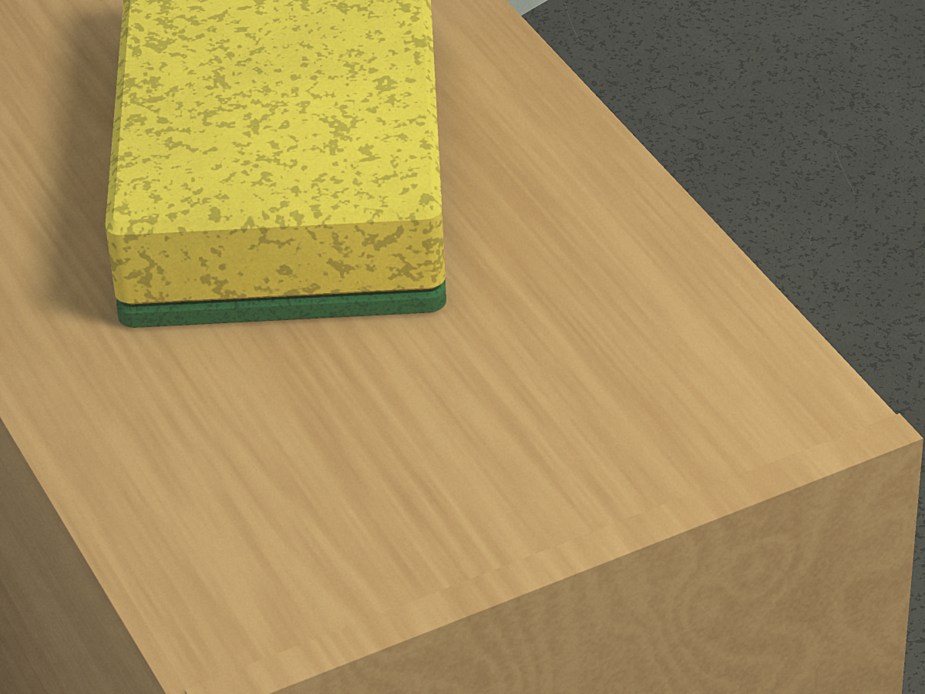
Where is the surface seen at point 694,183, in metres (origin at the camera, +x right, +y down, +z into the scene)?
(0.102, -0.072, 1.361)

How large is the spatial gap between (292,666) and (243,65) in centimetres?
16.7

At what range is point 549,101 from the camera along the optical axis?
74.7cm

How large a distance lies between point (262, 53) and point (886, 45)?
0.763 meters

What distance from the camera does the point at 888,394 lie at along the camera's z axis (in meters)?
1.251

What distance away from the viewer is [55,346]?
0.684 m

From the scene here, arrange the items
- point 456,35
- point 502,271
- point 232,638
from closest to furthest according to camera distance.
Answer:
point 232,638
point 502,271
point 456,35

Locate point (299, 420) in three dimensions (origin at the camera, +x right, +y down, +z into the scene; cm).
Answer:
(-3.5, 1.6, 66.3)

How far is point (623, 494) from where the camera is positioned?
0.642m

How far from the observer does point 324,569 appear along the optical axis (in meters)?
0.628

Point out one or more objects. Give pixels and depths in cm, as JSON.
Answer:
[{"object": "sponge", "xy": [274, 162], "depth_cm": 68.4}]

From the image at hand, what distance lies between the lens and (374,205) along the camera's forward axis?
2.202ft

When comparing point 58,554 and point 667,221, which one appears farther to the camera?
point 667,221

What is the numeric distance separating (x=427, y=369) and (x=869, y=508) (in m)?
0.100

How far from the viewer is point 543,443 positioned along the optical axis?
65.4 cm

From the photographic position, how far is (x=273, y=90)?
2.312 ft

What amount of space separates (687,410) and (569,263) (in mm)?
56

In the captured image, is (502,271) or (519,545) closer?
(519,545)
